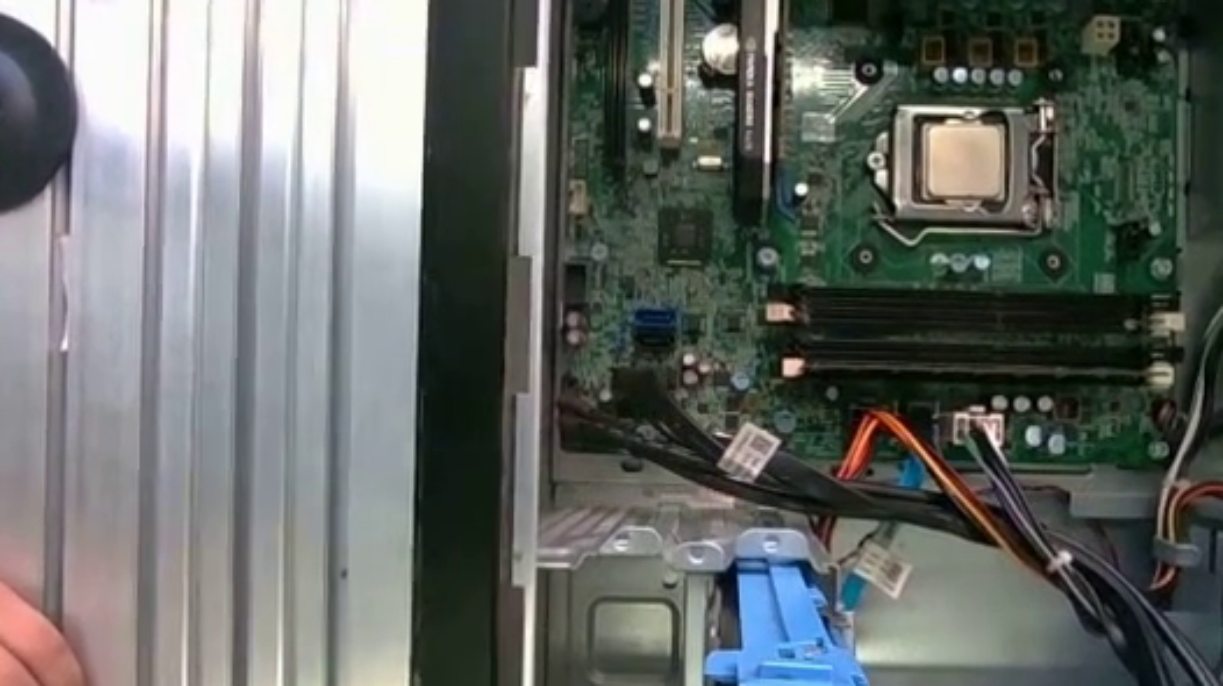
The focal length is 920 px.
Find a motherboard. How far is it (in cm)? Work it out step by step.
Pixel: (873, 91)
Endpoints: (565, 147), (1179, 164)
Apparent size = √((1179 - 565)² + (164 - 147)²) = 614 px
Real size ≈ 24.6 cm
Depth = focal length × real size / apparent size = 920 × 24.6 / 614 = 36.9 cm
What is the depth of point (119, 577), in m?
0.379
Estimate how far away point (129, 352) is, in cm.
38.0
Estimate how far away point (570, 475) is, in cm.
36.9
